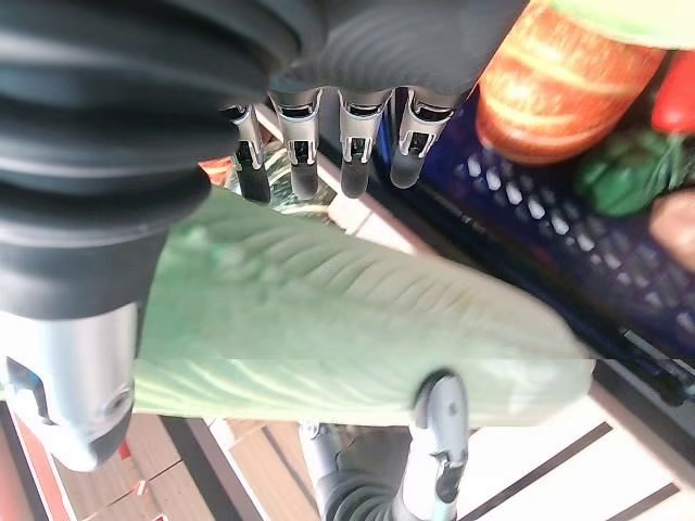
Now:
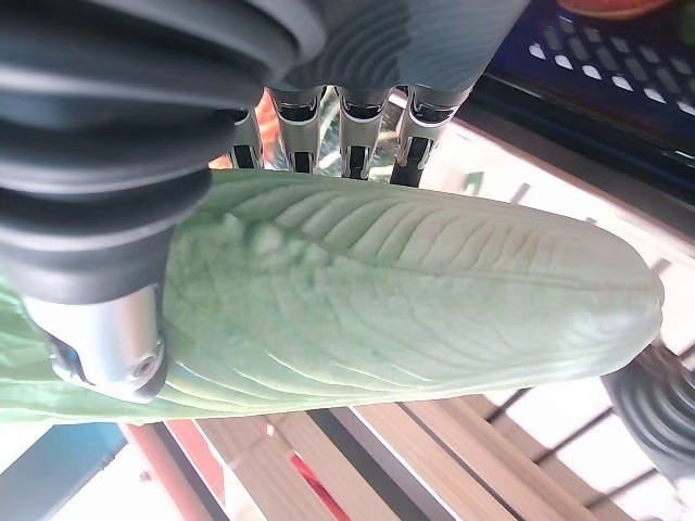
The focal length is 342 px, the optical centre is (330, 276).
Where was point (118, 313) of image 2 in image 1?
on the gripper
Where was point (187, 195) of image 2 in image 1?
on the gripper
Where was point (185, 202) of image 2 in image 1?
on the gripper
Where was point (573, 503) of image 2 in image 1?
out of view
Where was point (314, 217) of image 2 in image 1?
moved
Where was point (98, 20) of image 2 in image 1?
on the gripper
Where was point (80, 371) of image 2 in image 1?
on the gripper
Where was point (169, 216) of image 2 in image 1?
on the gripper
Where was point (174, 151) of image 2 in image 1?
on the gripper
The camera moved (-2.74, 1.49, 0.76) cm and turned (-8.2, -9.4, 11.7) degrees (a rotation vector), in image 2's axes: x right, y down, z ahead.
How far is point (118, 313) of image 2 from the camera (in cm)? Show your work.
Match in image 1: it moves with the camera, so can't triangulate
Depth: about 7.0 cm
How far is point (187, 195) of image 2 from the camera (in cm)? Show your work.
Match in image 1: it moves with the camera, so can't triangulate
Depth: about 6.4 cm
